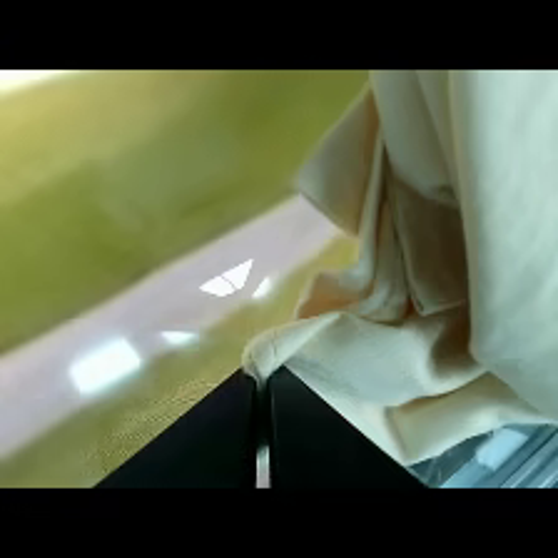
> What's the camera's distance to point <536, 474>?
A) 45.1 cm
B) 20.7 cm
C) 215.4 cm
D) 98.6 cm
A
